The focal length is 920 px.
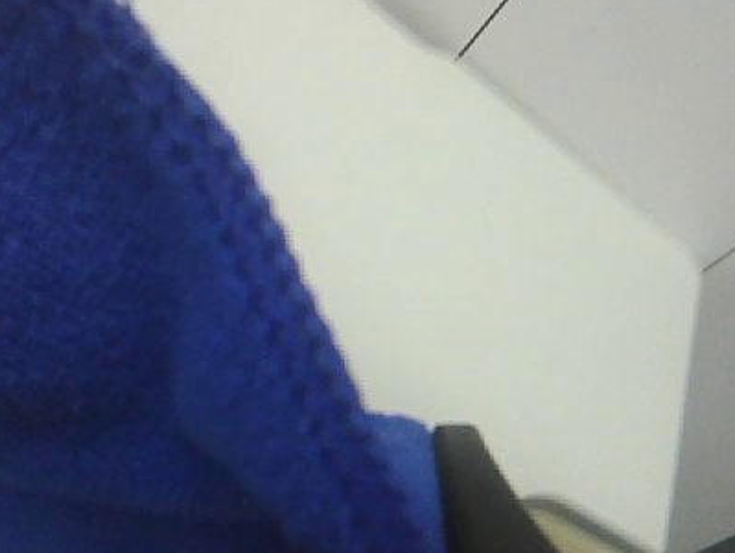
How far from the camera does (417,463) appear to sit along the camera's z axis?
104 millimetres

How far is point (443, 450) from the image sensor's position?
10.9 cm

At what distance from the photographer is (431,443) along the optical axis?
111 mm

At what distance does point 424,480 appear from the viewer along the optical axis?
0.331ft

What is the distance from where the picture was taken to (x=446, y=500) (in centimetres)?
9.7
